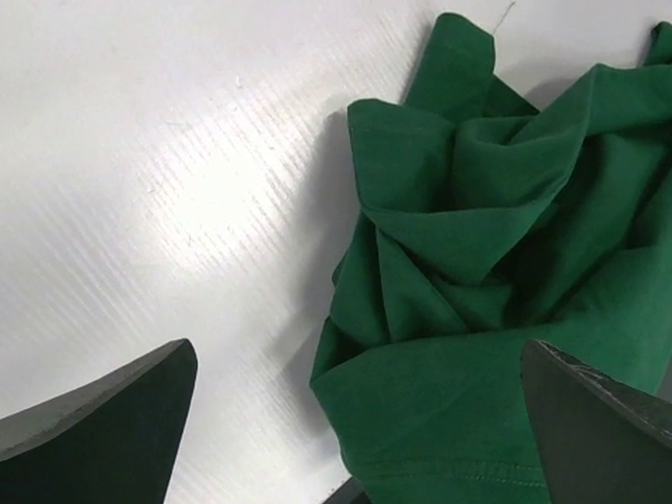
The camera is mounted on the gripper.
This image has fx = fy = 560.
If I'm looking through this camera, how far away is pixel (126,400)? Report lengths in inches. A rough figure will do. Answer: Maybe 4 inches.
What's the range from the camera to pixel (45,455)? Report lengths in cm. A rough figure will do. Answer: It's roughly 8 centimeters from the lens.
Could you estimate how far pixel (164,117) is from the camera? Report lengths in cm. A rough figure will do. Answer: Estimated at 27 centimeters.
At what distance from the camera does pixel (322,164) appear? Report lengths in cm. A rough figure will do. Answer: Looks like 30 centimeters.
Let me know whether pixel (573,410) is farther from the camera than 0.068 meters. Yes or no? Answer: yes
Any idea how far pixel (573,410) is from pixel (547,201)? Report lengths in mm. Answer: Straight line: 130 millimeters.
